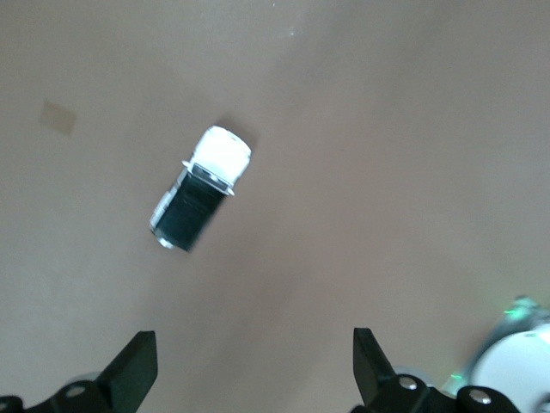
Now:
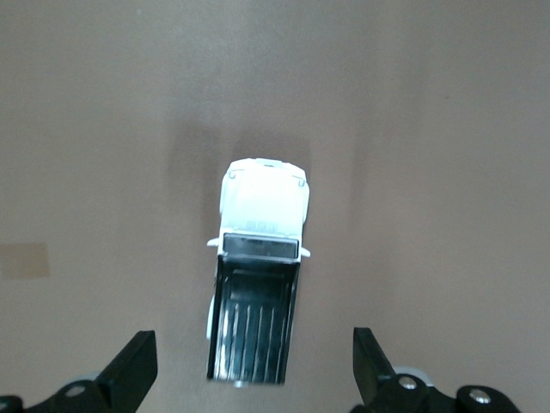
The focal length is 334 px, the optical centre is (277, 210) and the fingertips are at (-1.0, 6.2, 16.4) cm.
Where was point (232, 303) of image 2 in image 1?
[183, 198]
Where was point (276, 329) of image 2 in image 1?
[198, 222]
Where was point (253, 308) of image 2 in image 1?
[192, 206]
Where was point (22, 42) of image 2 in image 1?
out of view
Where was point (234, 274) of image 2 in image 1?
[190, 184]
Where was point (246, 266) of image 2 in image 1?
[199, 183]
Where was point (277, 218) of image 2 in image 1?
[225, 168]
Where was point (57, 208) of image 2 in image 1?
[95, 98]
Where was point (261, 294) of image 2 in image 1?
[200, 201]
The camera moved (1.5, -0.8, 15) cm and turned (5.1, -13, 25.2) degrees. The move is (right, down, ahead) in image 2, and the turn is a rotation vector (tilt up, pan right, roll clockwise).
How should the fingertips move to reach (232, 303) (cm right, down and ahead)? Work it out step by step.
In image 1: (183, 198)
Lens distortion: small
With the camera's turn undone = (183, 198) rotated by (-5.1, 13, -25.2) degrees = (269, 251)
Disparity in y = 251 - 303 = -52 px
Pixels from centre = 251 - 210 = 41 px
Depth = (focal length · move down - pixels from centre · move ahead) / disparity = (334 · (-0.8) - 41 · 15) / (-52) = (-267.2 - 615) / (-52) = -882.2 / (-52) = 17.0 cm
Right of the camera = (x - centre x) · depth / focal length = (232 - 277) · 17.0 / 334 = -2.3 cm
Down from the camera = (y - centre y) · depth / focal length = (303 - 210) · 17.0 / 334 = 4.7 cm
From the fingertips = (right, down, depth) - fingertips = (-2.3, 4.7, 17.0) - (-1.0, 6.2, 16.4) = (-1.3, -1.5, 0.6) cm
If I closed now, would that point be between the fingertips? maybe
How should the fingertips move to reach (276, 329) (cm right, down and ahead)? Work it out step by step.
In image 1: (198, 222)
Lens distortion: small
With the camera's turn undone = (198, 222) rotated by (-5.1, 13, -25.2) degrees = (291, 266)
Disparity in y = 266 - 329 = -63 px
Pixels from centre = 266 - 210 = 56 px
Depth = (focal length · move down - pixels from centre · move ahead) / disparity = (334 · (-0.8) - 56 · 15) / (-63) = (-267.2 - 840) / (-63) = -1107.2 / (-63) = 17.6 cm
Right of the camera = (x - centre x) · depth / focal length = (276 - 277) · 17.6 / 334 = -0.1 cm
Down from the camera = (y - centre y) · depth / focal length = (329 - 210) · 17.6 / 334 = 6.3 cm
From the fingertips = (right, down, depth) - fingertips = (-0.1, 6.3, 17.6) - (-1.0, 6.2, 16.4) = (0.9, 0.1, 1.2) cm
If I closed now, would that point be between the fingertips? maybe
